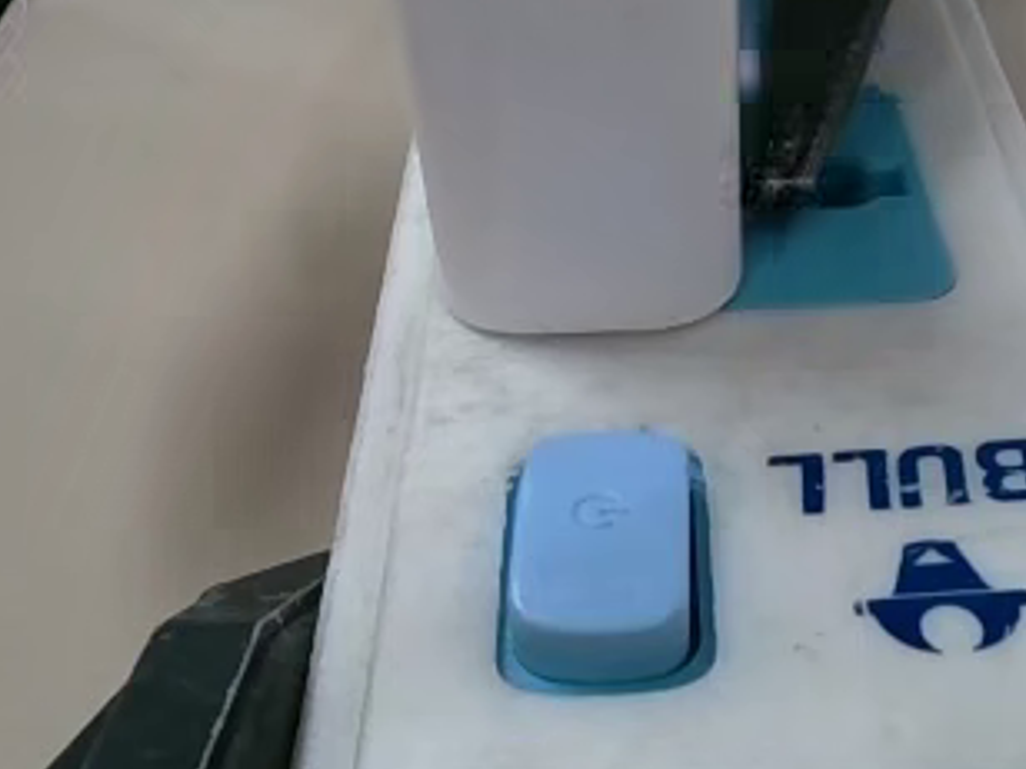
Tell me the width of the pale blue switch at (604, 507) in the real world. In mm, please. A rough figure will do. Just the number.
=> 11
